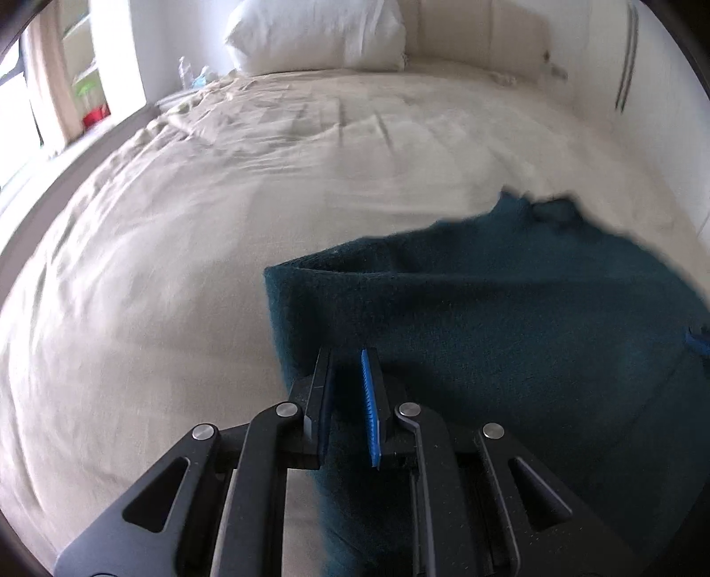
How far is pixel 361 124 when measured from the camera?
1.165 feet

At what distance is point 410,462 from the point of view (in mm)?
63

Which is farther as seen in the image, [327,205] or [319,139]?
[319,139]

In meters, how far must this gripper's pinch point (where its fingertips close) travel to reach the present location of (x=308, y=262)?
0.06

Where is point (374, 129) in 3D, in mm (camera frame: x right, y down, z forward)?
(39, -218, 340)

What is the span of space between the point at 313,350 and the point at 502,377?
3.72 inches

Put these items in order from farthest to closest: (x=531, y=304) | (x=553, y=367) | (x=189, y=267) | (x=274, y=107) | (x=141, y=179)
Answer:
(x=274, y=107), (x=141, y=179), (x=189, y=267), (x=531, y=304), (x=553, y=367)

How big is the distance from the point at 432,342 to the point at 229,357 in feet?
0.35

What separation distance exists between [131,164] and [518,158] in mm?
603

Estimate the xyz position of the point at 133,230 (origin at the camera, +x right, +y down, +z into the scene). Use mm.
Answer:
(-207, -54, 203)

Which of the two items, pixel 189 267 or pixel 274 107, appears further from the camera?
pixel 274 107

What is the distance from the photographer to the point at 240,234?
0.639ft

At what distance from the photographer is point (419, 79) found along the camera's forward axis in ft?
2.24

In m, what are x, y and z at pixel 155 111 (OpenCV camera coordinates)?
(-1.186, -1.083, 1.128)

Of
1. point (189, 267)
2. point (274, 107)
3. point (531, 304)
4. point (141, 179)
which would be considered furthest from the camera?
point (274, 107)

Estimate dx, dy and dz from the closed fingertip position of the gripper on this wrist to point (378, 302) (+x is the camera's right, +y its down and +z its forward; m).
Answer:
(0.016, -0.026, 0.003)

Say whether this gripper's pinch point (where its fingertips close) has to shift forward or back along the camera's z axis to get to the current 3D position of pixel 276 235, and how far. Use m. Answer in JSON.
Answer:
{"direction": "forward", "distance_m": 0.064}

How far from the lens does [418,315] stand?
0.437ft

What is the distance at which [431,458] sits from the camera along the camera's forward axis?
0.183ft

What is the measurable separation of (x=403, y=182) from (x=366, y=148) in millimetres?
83

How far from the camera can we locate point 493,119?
443 millimetres

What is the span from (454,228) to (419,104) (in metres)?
0.43

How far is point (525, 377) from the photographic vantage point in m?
0.11

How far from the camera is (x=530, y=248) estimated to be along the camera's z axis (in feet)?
0.58

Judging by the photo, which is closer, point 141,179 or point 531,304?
point 531,304

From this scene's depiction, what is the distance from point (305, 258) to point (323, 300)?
0.114ft

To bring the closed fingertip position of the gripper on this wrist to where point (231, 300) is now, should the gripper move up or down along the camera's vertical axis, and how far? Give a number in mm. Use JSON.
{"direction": "up", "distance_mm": 26}
